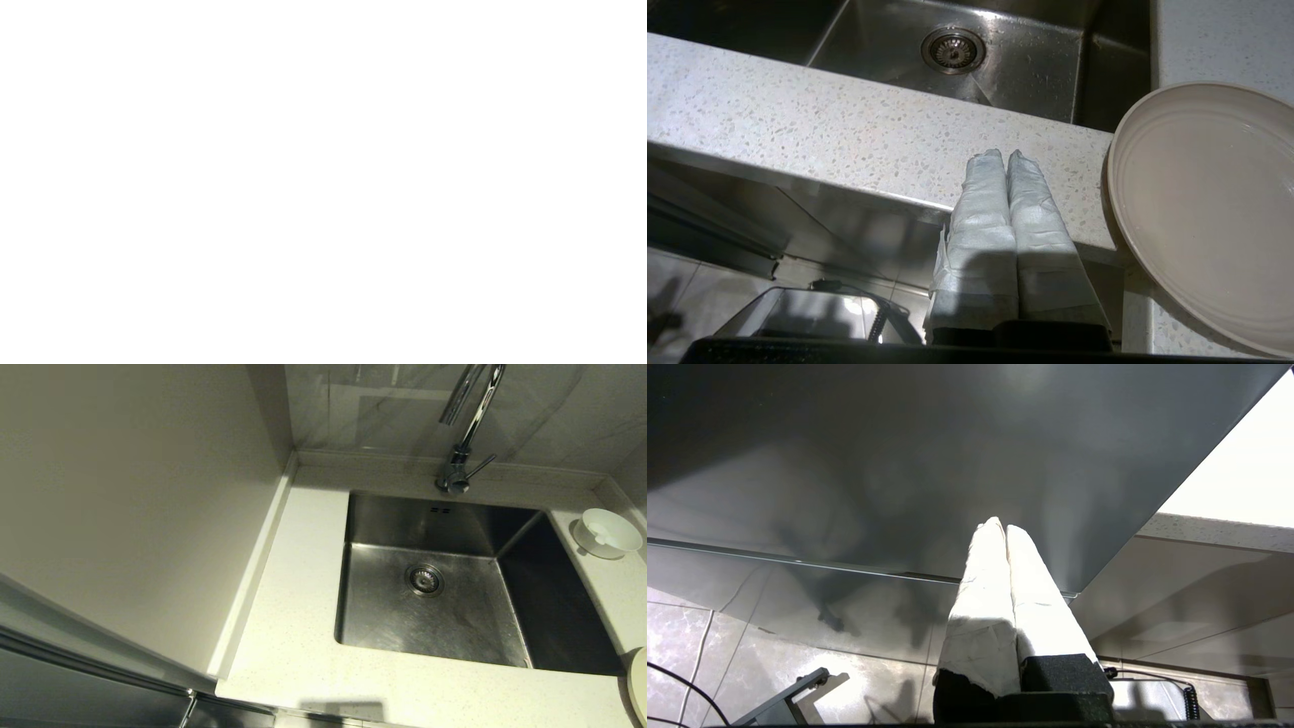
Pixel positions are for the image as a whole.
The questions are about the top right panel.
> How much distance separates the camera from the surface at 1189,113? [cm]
approximately 26.4 cm
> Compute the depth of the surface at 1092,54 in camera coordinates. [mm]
approximately 578 mm
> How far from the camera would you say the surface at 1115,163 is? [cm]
approximately 23.1 cm
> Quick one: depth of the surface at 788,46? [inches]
approximately 20.8 in
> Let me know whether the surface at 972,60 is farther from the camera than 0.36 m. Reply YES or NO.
YES
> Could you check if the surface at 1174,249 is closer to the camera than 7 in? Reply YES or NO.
NO
